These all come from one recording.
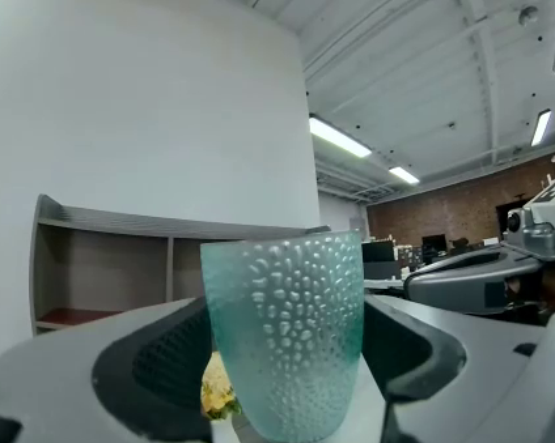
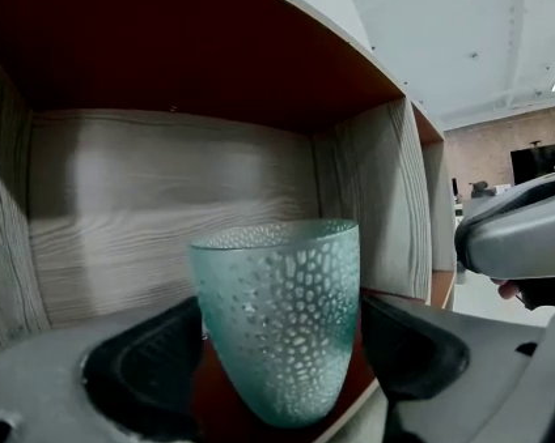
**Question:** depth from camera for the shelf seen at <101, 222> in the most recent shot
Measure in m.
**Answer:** About 0.12 m.

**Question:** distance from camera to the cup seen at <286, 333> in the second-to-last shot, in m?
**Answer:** The camera is 0.09 m from the cup seen at <286, 333> in the second-to-last shot.

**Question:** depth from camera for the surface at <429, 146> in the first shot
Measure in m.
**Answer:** I'd estimate 2.75 m.

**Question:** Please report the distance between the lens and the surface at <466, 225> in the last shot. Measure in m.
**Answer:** Roughly 0.08 m.

